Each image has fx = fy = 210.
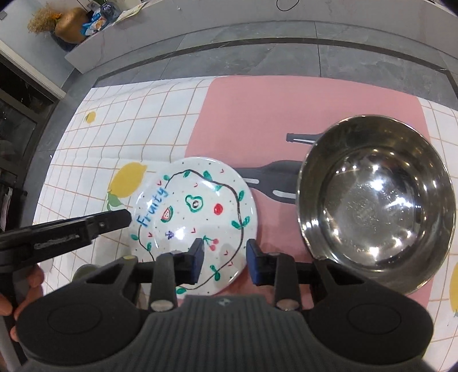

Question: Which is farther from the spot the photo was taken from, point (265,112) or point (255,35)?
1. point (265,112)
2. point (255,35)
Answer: 2

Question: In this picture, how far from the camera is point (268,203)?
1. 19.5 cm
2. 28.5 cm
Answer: 1

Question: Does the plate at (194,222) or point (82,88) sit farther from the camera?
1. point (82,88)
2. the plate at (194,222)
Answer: 1

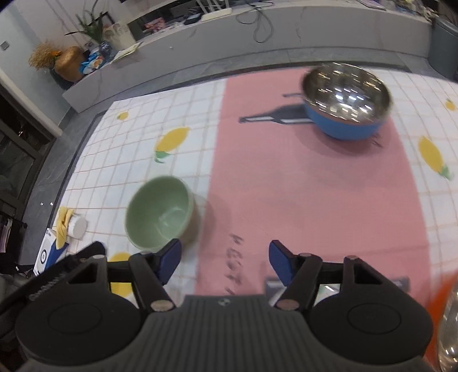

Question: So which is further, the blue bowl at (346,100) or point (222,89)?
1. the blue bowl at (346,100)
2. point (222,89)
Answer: 2

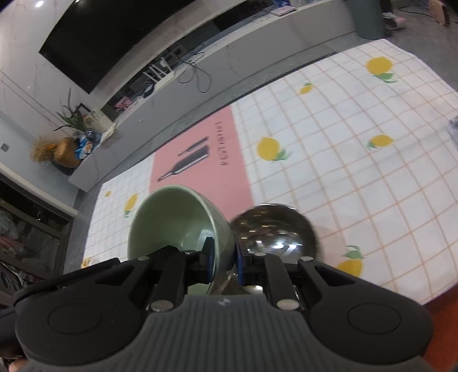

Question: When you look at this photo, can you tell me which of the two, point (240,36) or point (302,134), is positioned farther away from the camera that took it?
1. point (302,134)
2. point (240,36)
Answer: 2

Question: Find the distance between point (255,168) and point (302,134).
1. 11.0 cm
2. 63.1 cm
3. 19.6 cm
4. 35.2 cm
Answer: 1

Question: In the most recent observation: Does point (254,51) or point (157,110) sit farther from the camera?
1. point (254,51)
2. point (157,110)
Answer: 2

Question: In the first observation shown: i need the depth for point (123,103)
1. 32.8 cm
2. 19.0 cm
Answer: 1

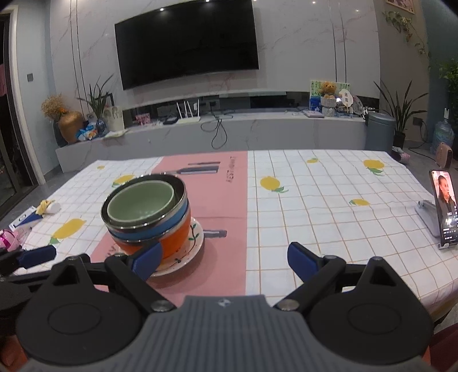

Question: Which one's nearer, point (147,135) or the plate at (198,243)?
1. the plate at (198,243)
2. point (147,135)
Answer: 1

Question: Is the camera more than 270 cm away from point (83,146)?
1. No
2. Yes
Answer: 1

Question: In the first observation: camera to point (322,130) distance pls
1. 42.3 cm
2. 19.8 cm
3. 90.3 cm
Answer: 2

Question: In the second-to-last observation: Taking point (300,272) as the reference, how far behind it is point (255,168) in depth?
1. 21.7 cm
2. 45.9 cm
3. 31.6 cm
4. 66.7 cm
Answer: 3

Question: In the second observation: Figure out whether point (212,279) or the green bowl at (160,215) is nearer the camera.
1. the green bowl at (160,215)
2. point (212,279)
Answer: 2

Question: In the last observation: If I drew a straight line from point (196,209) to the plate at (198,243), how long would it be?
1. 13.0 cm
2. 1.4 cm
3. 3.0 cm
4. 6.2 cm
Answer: 1

